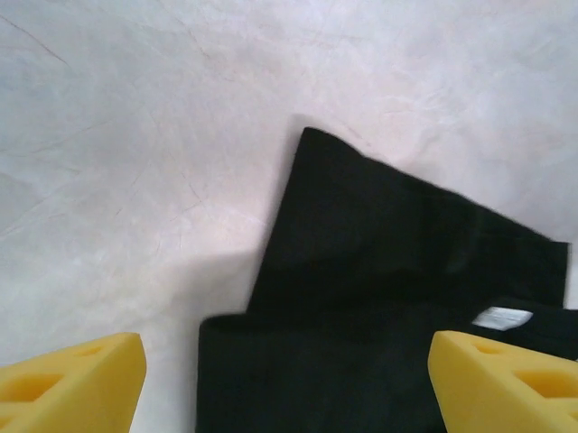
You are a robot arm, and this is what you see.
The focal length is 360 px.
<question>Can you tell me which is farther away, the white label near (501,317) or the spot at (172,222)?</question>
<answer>The white label near (501,317).</answer>
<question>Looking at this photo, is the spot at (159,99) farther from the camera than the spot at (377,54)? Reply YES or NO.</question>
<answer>NO.</answer>
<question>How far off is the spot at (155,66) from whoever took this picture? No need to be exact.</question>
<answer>About 161 millimeters.</answer>
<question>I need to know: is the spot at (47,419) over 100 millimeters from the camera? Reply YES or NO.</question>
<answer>NO.</answer>
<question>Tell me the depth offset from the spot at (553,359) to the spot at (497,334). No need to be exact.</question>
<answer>About 141 millimeters.</answer>
